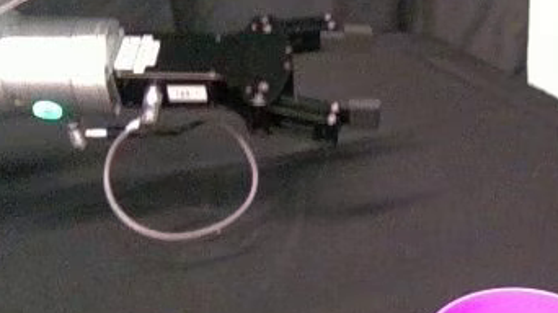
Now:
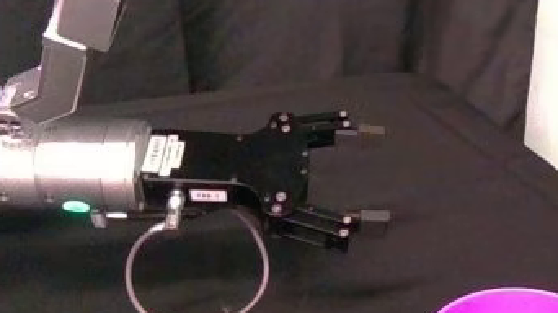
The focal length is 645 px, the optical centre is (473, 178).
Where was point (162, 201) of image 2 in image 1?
[138, 100]
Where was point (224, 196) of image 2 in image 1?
[204, 93]
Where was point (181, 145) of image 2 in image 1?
[157, 45]
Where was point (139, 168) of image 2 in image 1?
[111, 65]
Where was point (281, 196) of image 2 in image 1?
[263, 86]
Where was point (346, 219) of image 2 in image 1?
[334, 107]
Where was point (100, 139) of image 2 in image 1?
[67, 32]
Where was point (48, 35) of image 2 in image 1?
out of view
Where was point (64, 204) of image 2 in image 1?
[34, 107]
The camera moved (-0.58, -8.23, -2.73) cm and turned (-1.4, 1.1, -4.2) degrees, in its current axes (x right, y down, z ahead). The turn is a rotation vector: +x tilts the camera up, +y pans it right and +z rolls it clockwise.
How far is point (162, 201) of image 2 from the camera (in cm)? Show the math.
In image 1: (138, 100)
Lens distortion: small
Without the rotation = (138, 100) rotated by (1.4, -1.1, 4.2) degrees = (128, 58)
Parallax in y = 58 - 201 = -143 px
Pixels from centre = 58 - 178 = -120 px
Depth = (focal length · move down - pixels from centre · move ahead) / parallax = (645 · (-8.23) - (-120) · (-2.73)) / (-143) = (-5308.35 - 327.6) / (-143) = -5635.95 / (-143) = 39.4 cm
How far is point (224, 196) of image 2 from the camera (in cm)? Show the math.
In image 1: (204, 93)
Lens distortion: small
Without the rotation = (204, 93) rotated by (1.4, -1.1, 4.2) degrees = (196, 56)
Parallax in y = 56 - 196 = -140 px
Pixels from centre = 56 - 178 = -122 px
Depth = (focal length · move down - pixels from centre · move ahead) / parallax = (645 · (-8.23) - (-122) · (-2.73)) / (-140) = (-5308.35 - 333.06) / (-140) = -5641.41 / (-140) = 40.3 cm
